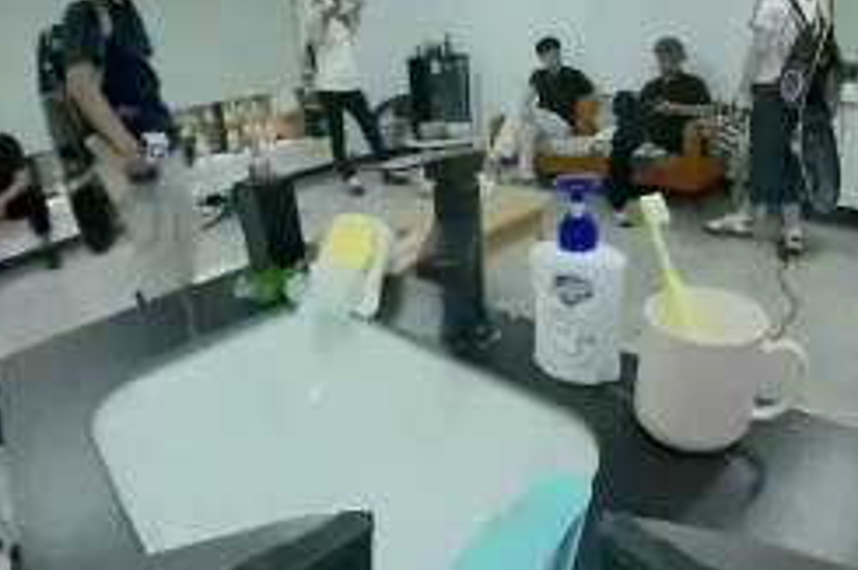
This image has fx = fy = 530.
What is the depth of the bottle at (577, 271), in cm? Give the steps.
Actual size ≈ 16.1 cm
Opposite edges: (577, 176), (577, 382)
Size in the image = 382 - 176 = 206 px
Depth = focal length × actual size / size in the image = 530 × 16.1 / 206 = 41.4 cm
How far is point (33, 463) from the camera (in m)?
0.346
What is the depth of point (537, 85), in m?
3.769
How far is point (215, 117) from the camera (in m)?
4.241
